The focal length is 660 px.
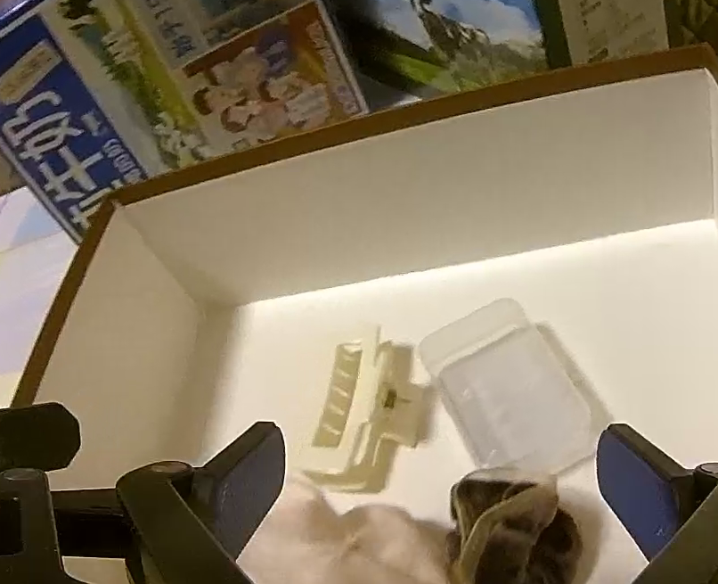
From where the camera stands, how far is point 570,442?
30.4cm

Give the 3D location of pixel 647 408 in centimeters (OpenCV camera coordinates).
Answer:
(13.8, 5.7, 29.8)

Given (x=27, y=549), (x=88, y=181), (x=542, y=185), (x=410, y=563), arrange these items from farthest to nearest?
(x=88, y=181) > (x=542, y=185) > (x=410, y=563) > (x=27, y=549)

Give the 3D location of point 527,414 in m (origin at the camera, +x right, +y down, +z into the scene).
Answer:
(0.083, 0.061, 0.323)

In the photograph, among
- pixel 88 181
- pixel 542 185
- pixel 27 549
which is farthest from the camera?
pixel 88 181

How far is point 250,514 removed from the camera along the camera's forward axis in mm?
113

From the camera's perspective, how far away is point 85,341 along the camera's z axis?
0.35m

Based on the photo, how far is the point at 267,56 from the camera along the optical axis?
0.48 metres

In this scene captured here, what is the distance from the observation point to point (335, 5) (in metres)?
0.54

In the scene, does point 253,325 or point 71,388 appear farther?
point 253,325

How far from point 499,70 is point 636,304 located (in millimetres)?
177

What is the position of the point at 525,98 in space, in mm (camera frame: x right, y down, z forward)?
(78, -93, 303)

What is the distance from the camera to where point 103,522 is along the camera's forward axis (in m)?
0.09

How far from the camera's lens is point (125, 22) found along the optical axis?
1.428ft

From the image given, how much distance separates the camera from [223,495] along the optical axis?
102 mm

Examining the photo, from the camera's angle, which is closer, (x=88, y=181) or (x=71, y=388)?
(x=71, y=388)

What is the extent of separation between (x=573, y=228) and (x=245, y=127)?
28.2 cm

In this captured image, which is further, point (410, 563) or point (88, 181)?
point (88, 181)

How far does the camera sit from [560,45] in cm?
35.6

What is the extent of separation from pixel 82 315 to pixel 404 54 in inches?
12.30

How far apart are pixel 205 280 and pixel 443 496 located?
218 mm

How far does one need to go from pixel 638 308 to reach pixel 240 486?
28.2cm

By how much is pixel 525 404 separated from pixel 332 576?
0.14m
